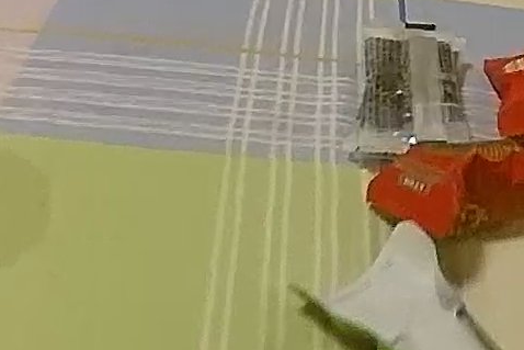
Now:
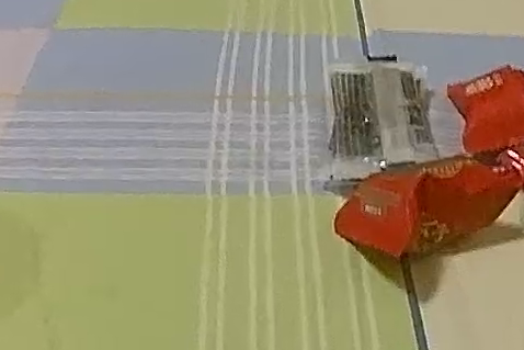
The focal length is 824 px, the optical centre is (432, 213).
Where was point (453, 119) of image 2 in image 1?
[488, 97]
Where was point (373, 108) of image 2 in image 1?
[407, 78]
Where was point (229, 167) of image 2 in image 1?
[252, 127]
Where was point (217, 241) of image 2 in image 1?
[233, 206]
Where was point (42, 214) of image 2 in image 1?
[52, 161]
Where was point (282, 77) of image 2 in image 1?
[314, 34]
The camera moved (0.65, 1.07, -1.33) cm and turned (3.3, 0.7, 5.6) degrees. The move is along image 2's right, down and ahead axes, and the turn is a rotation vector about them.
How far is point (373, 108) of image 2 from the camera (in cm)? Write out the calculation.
In image 1: (407, 78)
Lens distortion: small
Without the rotation = (407, 78) rotated by (-3.3, -0.7, -5.6) degrees = (387, 130)
Parallax in y = 130 − 108 = 22 px
Pixels from centre = 130 − 213 = -83 px
Depth = (focal length × move down − pixels from centre × move ahead) / parallax = (824 × 1.07 − (-83) × (-1.33)) / 22 = (881.68 − 110.39) / 22 = 771.29 / 22 = 35.1 cm
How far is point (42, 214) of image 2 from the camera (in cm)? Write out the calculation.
In image 1: (52, 161)
Lens distortion: too large to triangulate
Estimated depth ≈ 30.6 cm
